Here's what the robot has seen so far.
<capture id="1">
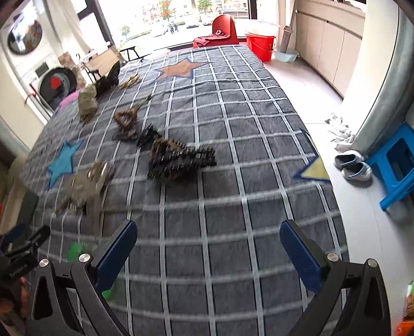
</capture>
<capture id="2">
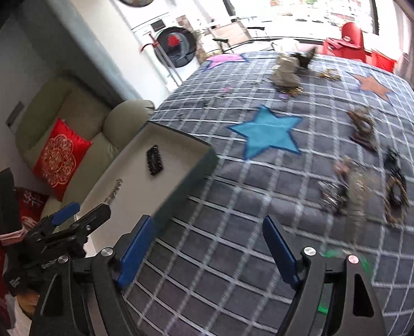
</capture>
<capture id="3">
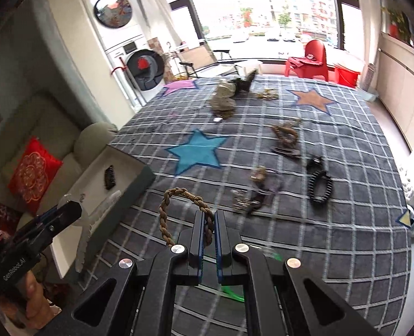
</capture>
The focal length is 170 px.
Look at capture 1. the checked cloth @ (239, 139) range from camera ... 0.210m.
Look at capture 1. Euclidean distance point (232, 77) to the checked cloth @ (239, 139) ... 0.171m.
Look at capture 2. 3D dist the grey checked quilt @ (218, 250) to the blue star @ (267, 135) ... 0.186m.
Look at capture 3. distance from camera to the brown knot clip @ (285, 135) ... 0.298m.
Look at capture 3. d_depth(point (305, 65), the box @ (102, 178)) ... 0.783m.
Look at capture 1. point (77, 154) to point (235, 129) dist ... 0.287m.
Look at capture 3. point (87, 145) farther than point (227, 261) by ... 0.576m.
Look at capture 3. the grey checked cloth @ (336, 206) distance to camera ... 0.190m.
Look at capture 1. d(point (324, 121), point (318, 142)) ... 0.239m.
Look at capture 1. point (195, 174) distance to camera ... 0.191m.
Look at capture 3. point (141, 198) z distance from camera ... 0.291m.
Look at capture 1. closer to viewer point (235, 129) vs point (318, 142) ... Point (235, 129).
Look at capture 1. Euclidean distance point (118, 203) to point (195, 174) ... 0.102m.
